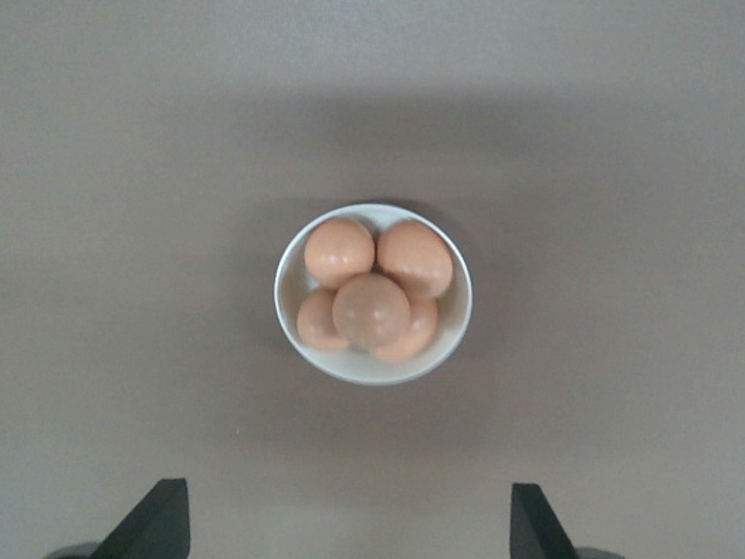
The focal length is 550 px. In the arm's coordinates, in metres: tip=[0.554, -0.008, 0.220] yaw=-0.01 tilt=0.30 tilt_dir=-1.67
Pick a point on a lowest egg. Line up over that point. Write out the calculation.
Lowest egg: at (346, 290)
Where the gripper would land: (374, 299)
Gap right in the image ≈ -0.016 m
Gap up in the image ≈ 0.002 m
Image right, in the arm's axes = (cos(yaw), sin(yaw)) = (cos(-0.01), sin(-0.01)) = (1.000, -0.010)
Image up, in the arm's axes = (-sin(yaw), cos(yaw)) = (0.010, 1.000)
Move = gap right · image right + gap up · image up = -0.016 · (1.000, -0.010) + 0.002 · (0.010, 1.000) = (-0.016, 0.002) m
Target = tip + move = (0.554, -0.008) + (-0.016, 0.002) = (0.538, -0.006) m
Distance to move = √((-0.016)² + 0.002²) = 0.016 m
Lined up before the move (within 0.02 m)? 0.016 < 0.02, so yes
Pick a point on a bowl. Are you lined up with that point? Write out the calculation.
Bowl: at (453, 328)
Where the gripper would land: (374, 299)
Gap right in the image ≈ 0.047 m
Gap up in the image ≈ -0.037 m
Image right, in the arm's axes = (cos(yaw), sin(yaw)) = (cos(-0.01), sin(-0.01)) = (1.000, -0.010)
Image up, in the arm's axes = (-sin(yaw), cos(yaw)) = (0.010, 1.000)
Move = gap right · image right + gap up · image up = 0.047 · (1.000, -0.010) + (-0.037) · (0.010, 1.000) = (0.047, -0.037) m
Target = tip + move = (0.554, -0.008) + (0.047, -0.037) = (0.601, -0.045) m
Distance to move = √(0.047² + (-0.037)²) = 0.060 m
Lined up (within 0.02 m)? 0.060 ≥ 0.02, so no
